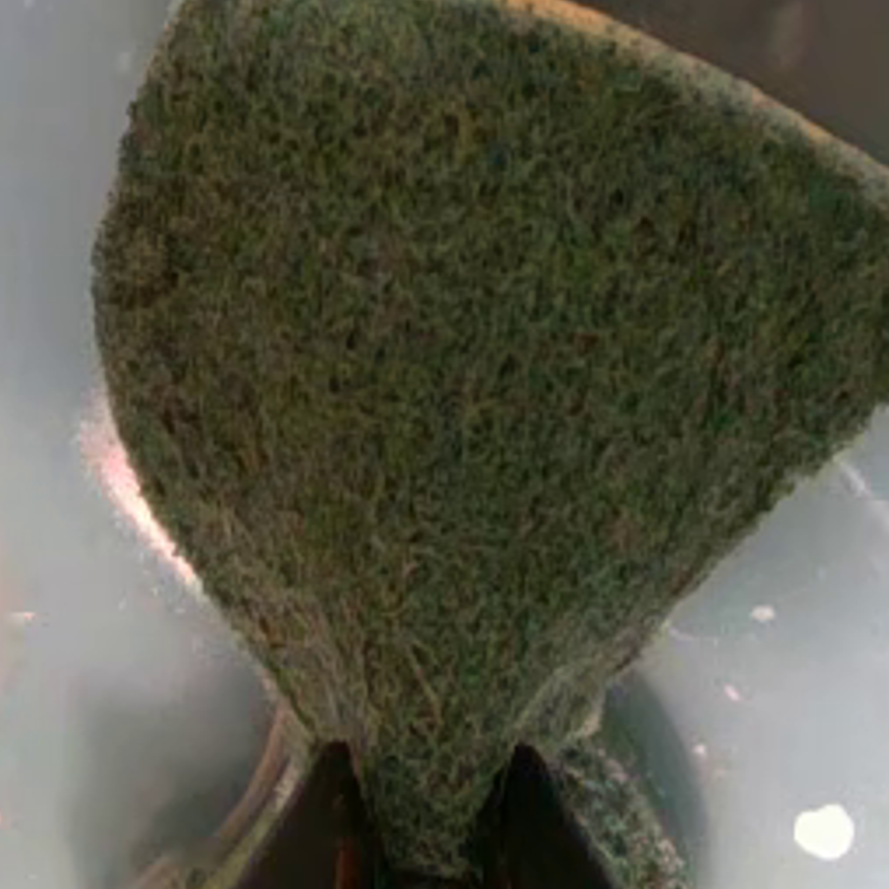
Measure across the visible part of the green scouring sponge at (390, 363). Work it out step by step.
Physical size ≈ 5.5 cm
Edge pixels: (184, 551), (712, 71)
Size in the image = sqrt((712 - 184)^2 + (551 - 71)^2) = 714 px
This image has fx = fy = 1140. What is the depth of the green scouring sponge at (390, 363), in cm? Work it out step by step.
Depth = focal length * physical size / size in the image = 1140 * 5.5 / 714 = 8.8 cm
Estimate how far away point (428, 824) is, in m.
0.082
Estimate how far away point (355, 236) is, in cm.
8.2
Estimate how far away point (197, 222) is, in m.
0.085
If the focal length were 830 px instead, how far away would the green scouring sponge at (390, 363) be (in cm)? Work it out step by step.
Depth = focal length * physical size / size in the image = 830 * 5.5 / 714 = 6.4 cm
